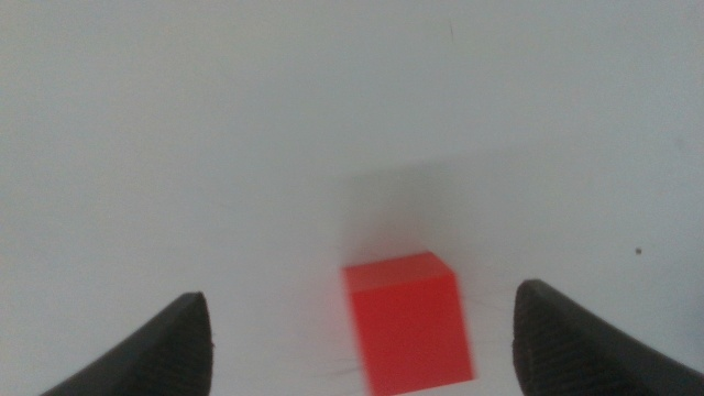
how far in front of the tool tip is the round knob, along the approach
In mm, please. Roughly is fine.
Not in frame.
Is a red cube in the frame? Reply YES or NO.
YES.
